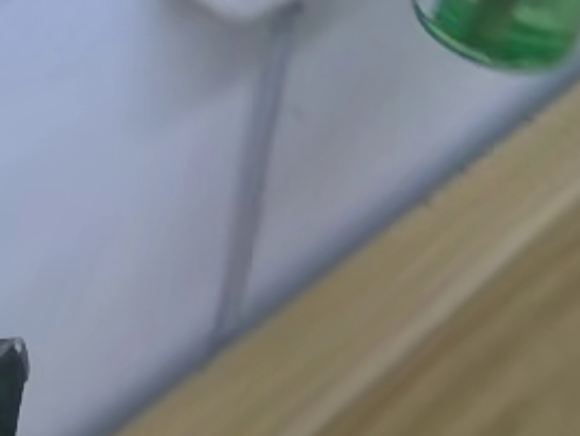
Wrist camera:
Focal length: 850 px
How far is the surface at column 255, row 219 from where the picture was taken?
around 33 cm
Estimate the distance from the camera to the surface at column 136, row 298.
around 30 cm
Please tell me the depth of the surface at column 11, row 106 as seen from the camera.
around 20 cm
For the surface at column 456, row 342 and the surface at column 298, row 42, how much farther from the camera is the first?
around 13 cm
